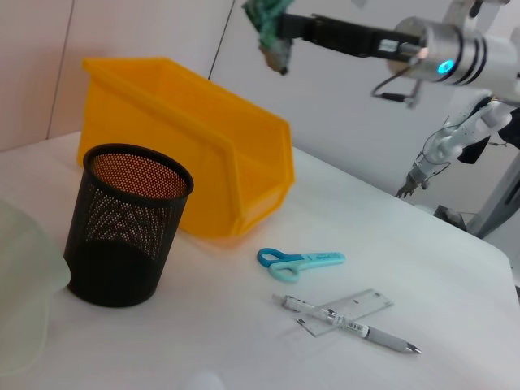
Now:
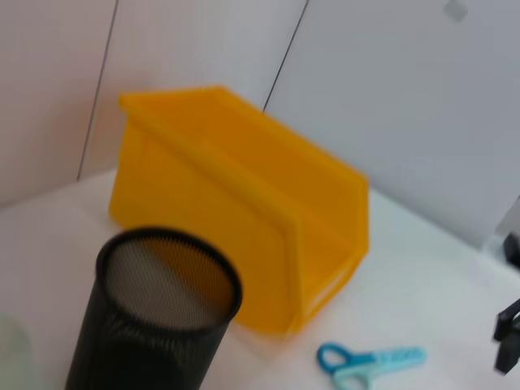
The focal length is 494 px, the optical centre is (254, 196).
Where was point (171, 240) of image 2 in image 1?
[136, 155]
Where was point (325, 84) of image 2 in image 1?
[257, 60]
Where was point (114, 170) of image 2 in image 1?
[78, 130]
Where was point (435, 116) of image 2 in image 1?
[349, 82]
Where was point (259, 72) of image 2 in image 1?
[198, 52]
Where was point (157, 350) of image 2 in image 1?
[133, 218]
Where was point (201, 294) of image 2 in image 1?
[161, 195]
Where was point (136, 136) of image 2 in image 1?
[99, 90]
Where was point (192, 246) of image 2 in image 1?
[152, 159]
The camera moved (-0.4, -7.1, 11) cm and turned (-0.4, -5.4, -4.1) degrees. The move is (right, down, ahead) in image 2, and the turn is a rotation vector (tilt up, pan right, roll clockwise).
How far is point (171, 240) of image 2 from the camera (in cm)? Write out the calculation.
In image 1: (136, 155)
Lens distortion: small
Corrected for the turn = (136, 155) rotated by (0.4, 5.4, 4.1) degrees = (187, 146)
Shift in y = 146 - 240 = -94 px
Pixels from centre = 146 - 196 = -50 px
Depth = (focal length * move down - pixels from centre * move ahead) / shift = (494 * (-7.1) - (-50) * 11) / (-94) = (-3507.4 - (-550)) / (-94) = -2957.4 / (-94) = 31.5 cm
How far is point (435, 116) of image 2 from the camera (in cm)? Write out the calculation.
In image 1: (349, 82)
Lens distortion: small
Corrected for the turn = (349, 82) rotated by (0.4, 5.4, 4.1) degrees = (407, 85)
Shift in y = 85 - 116 = -31 px
Pixels from centre = 85 - 196 = -111 px
Depth = (focal length * move down - pixels from centre * move ahead) / shift = (494 * (-7.1) - (-111) * 11) / (-31) = (-3507.4 - (-1221)) / (-31) = -2286.4 / (-31) = 73.8 cm
